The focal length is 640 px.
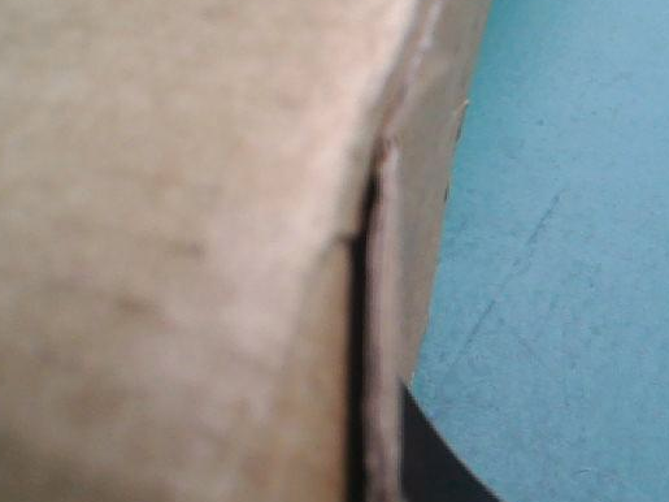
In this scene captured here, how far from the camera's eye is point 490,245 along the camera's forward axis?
245mm

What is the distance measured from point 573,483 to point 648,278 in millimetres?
80

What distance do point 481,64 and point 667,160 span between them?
87 millimetres

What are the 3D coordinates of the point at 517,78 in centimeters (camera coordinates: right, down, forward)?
(8.1, -7.6, 28.2)

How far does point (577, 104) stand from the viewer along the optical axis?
274 millimetres

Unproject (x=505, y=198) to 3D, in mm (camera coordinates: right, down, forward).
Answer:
(68, -21, 254)

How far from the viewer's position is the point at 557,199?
253mm

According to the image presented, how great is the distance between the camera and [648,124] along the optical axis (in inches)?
10.52

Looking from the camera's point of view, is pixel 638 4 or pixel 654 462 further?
pixel 638 4

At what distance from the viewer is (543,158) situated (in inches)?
10.31

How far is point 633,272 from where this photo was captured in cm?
23.7

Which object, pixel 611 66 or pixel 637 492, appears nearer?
pixel 637 492

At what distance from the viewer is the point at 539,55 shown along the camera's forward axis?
28.7cm

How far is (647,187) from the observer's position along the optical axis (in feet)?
0.831

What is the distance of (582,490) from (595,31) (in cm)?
20.0

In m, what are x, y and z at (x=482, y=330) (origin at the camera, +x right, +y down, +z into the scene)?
(0.053, 0.029, 0.230)

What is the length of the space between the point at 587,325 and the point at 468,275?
4.5cm

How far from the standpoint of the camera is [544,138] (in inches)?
10.48

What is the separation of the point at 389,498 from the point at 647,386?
17.4 cm

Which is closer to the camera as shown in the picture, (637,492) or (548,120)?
(637,492)
